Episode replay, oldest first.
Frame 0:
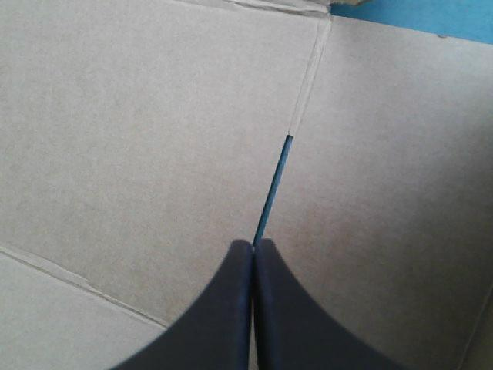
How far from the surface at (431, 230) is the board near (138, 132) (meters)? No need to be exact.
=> Roughly 0.16m.
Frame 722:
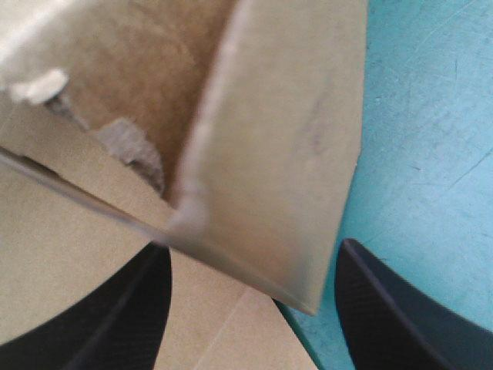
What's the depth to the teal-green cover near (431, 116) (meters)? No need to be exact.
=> It's about 0.23m away.
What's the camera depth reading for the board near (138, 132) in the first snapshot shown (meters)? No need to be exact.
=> 0.21m or so.
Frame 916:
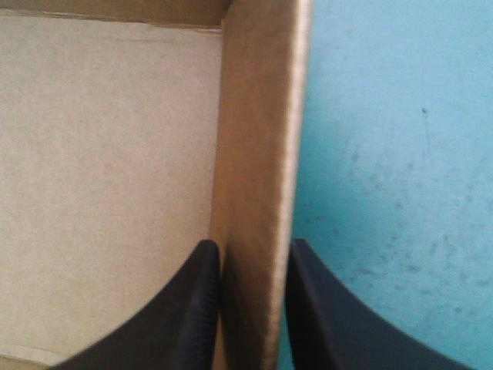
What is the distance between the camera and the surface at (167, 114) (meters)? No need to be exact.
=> I'd say 0.17m.
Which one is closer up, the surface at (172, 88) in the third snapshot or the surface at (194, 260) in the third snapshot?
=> The nearer one is the surface at (194, 260) in the third snapshot.
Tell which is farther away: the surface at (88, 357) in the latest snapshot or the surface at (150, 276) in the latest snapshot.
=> The surface at (150, 276) in the latest snapshot lies farther out.
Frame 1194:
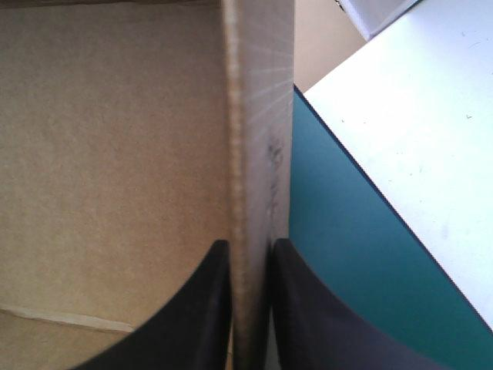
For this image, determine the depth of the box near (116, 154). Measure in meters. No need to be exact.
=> Depth: 0.18m.
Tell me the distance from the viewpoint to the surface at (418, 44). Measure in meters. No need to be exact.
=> The surface at (418, 44) sits about 0.30m away.
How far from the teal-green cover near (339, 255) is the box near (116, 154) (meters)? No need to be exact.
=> approx 0.15m
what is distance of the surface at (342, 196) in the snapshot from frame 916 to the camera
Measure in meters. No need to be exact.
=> Roughly 0.17m.
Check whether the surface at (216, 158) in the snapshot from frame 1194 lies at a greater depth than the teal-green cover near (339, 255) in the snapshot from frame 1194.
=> no
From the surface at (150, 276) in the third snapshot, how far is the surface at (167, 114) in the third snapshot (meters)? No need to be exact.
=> It comes to 0.07m.
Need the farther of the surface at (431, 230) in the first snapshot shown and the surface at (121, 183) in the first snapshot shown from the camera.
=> The surface at (121, 183) in the first snapshot shown lies farther out.
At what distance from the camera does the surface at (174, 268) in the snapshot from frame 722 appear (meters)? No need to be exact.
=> 0.25m, roughly.
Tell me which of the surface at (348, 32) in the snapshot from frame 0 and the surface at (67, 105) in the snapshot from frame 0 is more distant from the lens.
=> The surface at (67, 105) in the snapshot from frame 0 lies farther out.
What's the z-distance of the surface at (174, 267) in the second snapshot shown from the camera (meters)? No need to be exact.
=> About 0.25m from the camera.
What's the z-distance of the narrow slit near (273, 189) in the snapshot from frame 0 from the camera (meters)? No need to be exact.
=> Depth: 0.19m.
